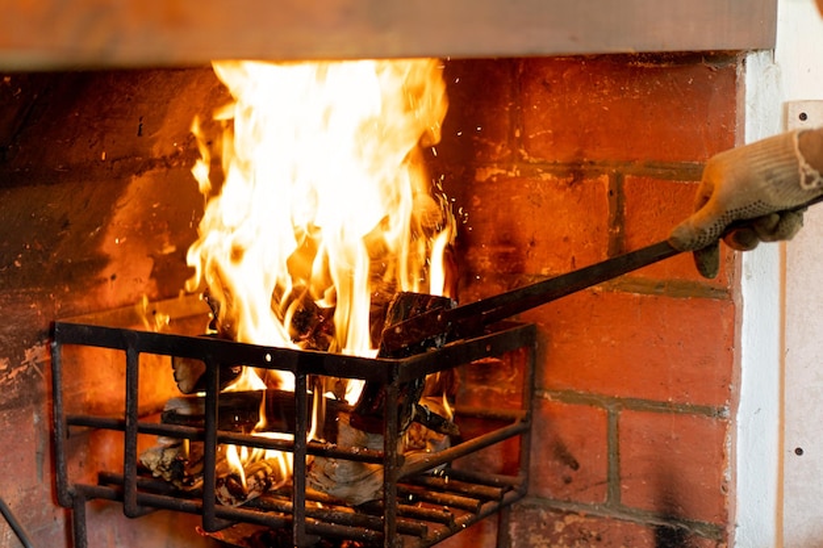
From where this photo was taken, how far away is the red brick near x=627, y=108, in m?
1.924 m
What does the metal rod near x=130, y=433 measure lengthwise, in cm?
16.3 cm
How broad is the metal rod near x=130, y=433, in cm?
1.0 cm
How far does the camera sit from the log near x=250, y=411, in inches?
75.4 in
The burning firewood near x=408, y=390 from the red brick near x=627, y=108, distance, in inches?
14.1 in
